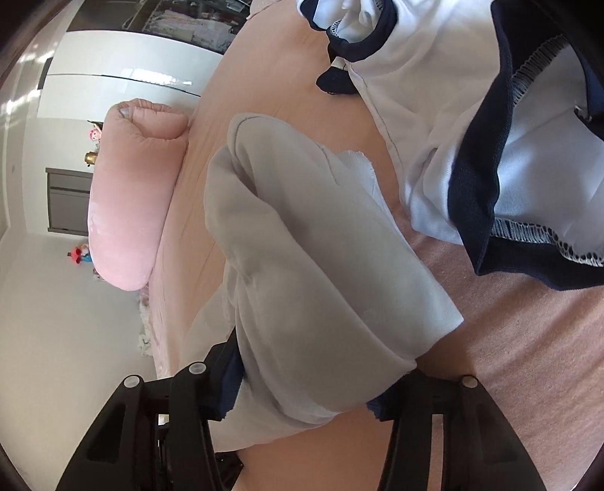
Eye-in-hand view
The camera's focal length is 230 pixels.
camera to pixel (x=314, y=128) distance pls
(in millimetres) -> Approximately 157 millimetres.
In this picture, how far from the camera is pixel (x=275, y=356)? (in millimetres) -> 75 millimetres.
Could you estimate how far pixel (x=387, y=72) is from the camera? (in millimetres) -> 83 millimetres or so.
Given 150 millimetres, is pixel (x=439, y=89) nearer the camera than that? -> Yes
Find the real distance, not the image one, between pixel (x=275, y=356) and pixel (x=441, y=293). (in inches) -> That's roughly 2.4 inches.
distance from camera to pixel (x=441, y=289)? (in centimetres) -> Close to 6.5 centimetres.
